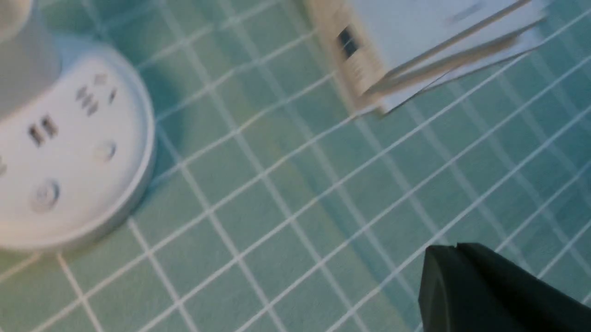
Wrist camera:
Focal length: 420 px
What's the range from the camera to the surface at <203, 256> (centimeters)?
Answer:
That's 30.4 centimeters.
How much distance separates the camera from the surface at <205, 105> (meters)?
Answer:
It's roughly 0.328 meters from the lens.
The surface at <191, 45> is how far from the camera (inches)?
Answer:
Depth: 13.2 inches.
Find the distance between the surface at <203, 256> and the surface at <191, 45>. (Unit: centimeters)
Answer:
Around 16.7 centimeters, point to point.
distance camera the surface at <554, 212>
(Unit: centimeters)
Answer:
Somewhere near 37.4 centimeters.
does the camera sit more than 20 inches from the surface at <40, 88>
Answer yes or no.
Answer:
no
